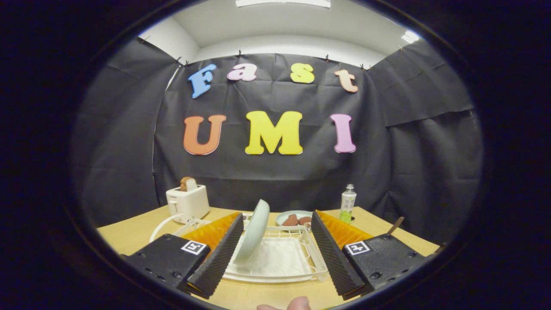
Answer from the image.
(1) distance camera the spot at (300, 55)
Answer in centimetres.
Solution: about 87.8 cm
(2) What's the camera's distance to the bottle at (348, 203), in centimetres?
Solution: about 47.9 cm
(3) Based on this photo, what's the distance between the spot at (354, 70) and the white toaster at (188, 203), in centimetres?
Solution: about 163.7 cm
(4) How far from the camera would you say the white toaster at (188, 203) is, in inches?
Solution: about 17.1 in
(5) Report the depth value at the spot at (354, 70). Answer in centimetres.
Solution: about 88.8 cm
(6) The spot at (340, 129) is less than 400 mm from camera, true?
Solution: no
